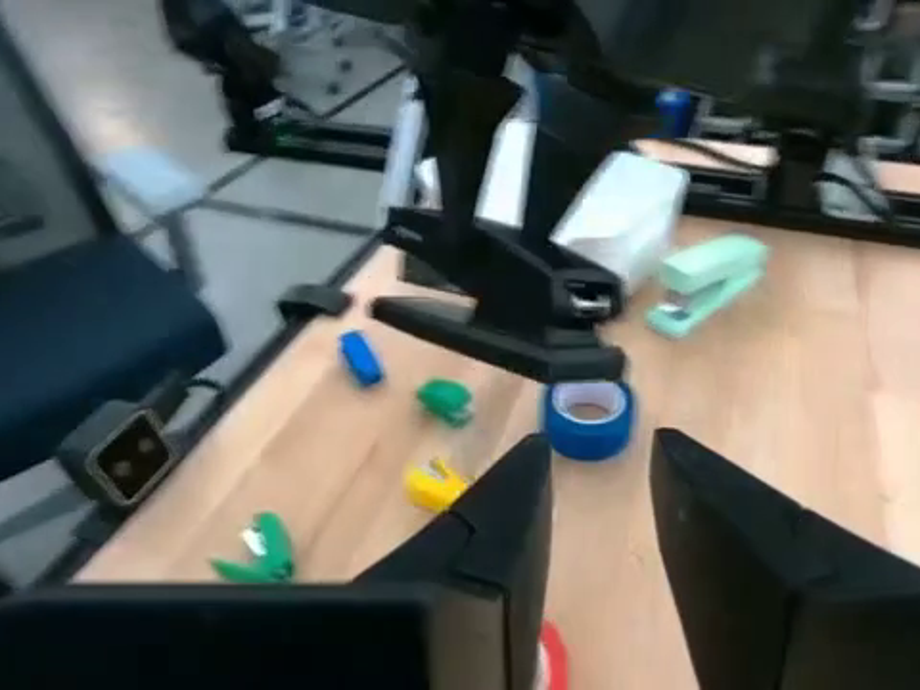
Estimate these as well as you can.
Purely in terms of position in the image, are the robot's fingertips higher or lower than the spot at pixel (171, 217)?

lower

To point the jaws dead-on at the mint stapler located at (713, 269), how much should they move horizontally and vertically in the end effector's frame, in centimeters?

11.9cm right, then 5.1cm down

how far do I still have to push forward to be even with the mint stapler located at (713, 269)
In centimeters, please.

36.1cm

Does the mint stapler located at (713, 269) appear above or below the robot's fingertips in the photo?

above

